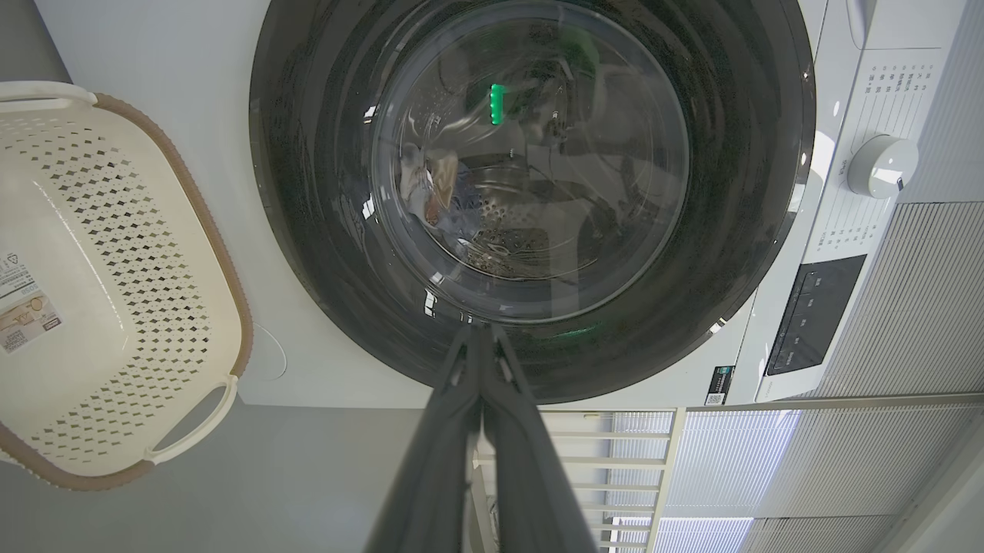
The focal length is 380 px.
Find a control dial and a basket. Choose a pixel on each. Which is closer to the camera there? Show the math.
Control dial: at (881, 164), depth: about 30.0 cm
Basket: at (115, 253), depth: about 38.8 cm
Depths: 30.0 < 38.8
Answer: control dial
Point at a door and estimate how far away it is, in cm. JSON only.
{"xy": [322, 253], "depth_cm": 36.6}
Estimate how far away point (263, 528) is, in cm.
60.5
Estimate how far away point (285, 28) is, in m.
0.277
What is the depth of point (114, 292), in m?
0.398
